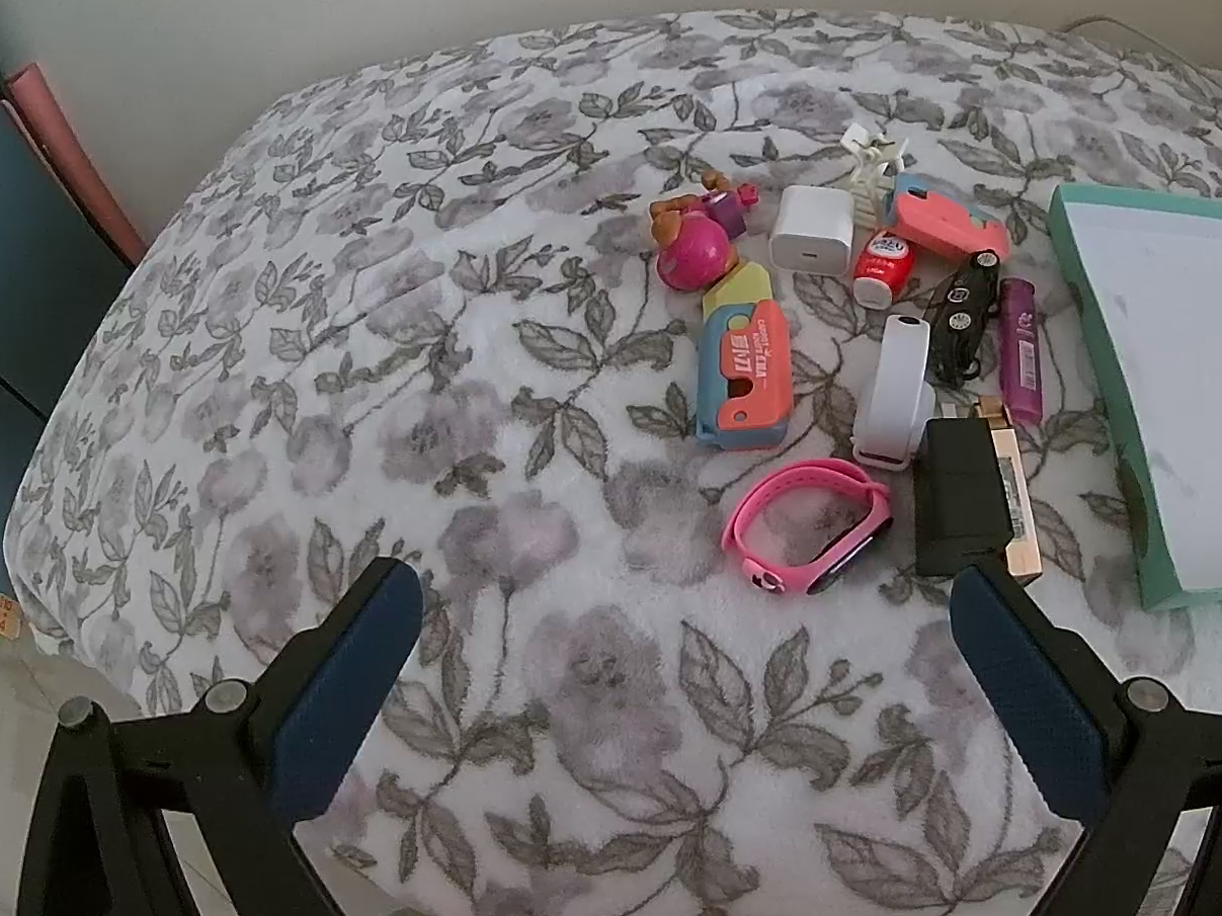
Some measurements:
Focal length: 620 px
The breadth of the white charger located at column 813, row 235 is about 4.0 cm.
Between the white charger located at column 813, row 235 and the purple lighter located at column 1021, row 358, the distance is 12.0 cm.
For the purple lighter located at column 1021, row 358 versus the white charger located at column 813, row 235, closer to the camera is the purple lighter.
